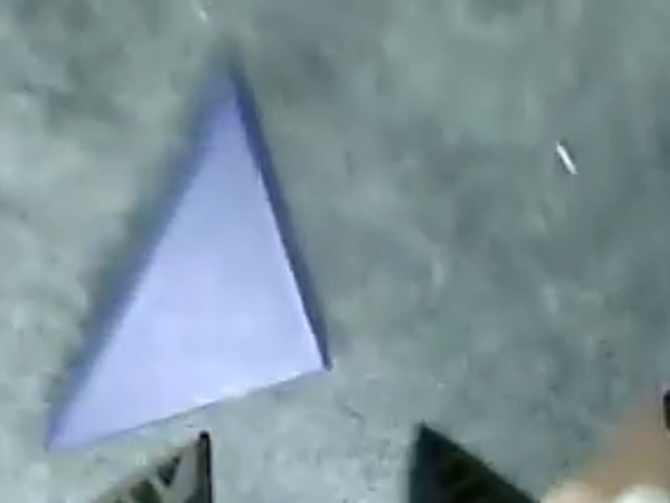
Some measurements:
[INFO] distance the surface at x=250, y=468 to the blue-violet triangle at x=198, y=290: 4 cm
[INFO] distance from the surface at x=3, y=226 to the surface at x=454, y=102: 7 cm
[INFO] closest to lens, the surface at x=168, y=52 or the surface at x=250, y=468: the surface at x=168, y=52
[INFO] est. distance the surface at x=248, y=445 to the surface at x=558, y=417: 5 cm
